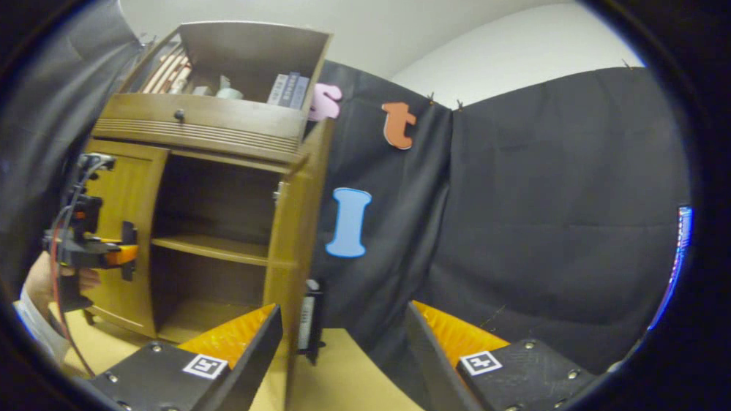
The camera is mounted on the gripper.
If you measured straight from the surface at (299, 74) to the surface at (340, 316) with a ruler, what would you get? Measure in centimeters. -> 105.6cm
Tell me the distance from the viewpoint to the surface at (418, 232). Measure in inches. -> 41.6in
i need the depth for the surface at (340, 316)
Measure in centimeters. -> 84.9cm
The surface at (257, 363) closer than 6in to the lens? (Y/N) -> Y
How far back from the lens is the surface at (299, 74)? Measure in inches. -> 26.8in
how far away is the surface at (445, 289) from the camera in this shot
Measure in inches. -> 36.6in
